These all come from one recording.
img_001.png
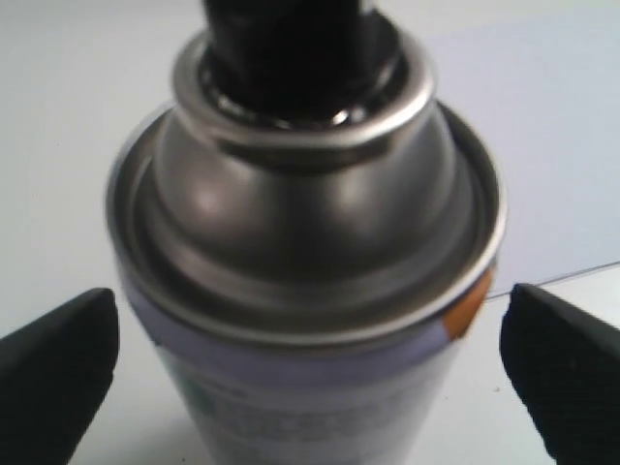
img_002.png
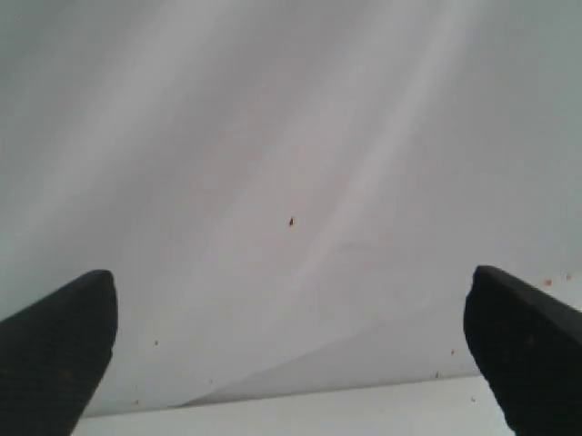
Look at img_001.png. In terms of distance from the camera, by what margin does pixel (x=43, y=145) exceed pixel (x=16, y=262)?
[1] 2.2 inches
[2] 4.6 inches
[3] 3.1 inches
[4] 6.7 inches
[1] 2.2 inches
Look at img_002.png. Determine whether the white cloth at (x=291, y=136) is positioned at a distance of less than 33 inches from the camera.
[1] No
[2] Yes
[2] Yes
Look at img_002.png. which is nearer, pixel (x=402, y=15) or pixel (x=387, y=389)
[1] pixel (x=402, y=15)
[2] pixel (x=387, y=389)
[1] pixel (x=402, y=15)
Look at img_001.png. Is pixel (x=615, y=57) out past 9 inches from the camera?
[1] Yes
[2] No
[1] Yes
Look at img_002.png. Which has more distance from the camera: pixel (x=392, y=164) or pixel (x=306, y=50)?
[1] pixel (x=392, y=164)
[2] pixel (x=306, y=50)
[1] pixel (x=392, y=164)
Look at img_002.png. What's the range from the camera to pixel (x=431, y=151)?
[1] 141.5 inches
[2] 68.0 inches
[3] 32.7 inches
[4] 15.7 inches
[4] 15.7 inches
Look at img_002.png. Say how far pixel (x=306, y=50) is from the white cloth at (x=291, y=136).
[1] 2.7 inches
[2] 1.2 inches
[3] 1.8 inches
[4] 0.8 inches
[1] 2.7 inches
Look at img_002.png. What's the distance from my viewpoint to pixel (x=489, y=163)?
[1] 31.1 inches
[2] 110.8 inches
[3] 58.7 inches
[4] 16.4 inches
[4] 16.4 inches
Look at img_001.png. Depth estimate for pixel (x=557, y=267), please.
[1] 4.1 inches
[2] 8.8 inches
[2] 8.8 inches
